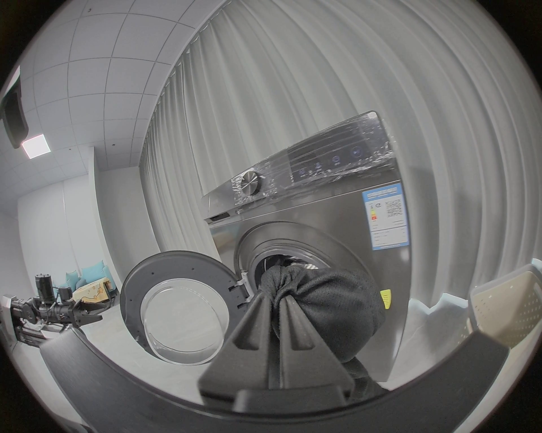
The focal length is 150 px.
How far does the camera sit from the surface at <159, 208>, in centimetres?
I'd estimate 230.1 cm.
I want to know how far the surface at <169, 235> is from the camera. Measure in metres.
The camera is 2.237 m from the surface at <169, 235>.
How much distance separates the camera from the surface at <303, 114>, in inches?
Close to 27.2 in.
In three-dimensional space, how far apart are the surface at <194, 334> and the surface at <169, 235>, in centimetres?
I get 242.2 cm.
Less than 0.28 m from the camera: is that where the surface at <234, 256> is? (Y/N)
N
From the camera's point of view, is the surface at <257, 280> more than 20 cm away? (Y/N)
Y
